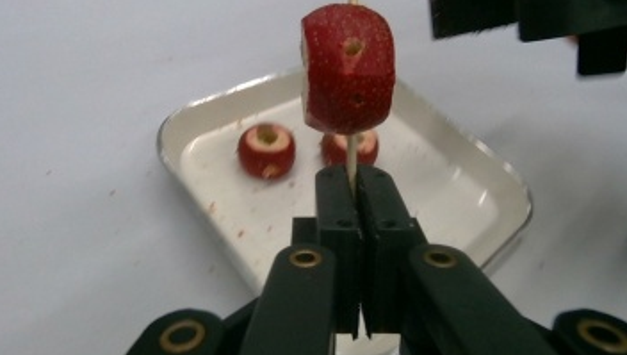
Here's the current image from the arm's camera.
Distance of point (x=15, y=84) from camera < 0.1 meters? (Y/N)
N
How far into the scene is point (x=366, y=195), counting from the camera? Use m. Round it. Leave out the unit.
0.08
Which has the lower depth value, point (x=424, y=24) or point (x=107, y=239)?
point (x=107, y=239)
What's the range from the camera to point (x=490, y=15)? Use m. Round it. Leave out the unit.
0.17
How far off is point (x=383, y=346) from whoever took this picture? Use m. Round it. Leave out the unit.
0.15
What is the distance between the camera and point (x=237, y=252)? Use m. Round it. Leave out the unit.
0.17
